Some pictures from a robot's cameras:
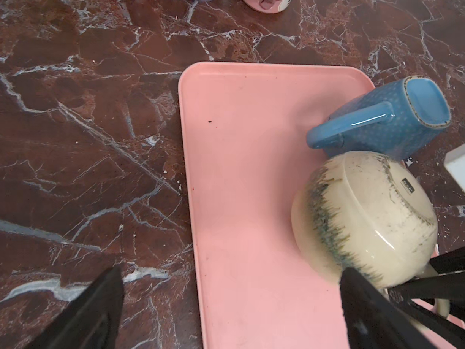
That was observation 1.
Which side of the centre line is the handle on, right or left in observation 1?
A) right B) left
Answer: A
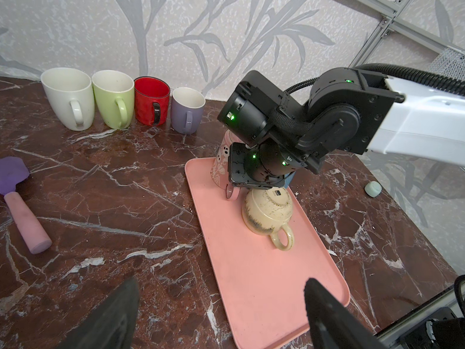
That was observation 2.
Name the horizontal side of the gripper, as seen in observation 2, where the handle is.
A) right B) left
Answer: B
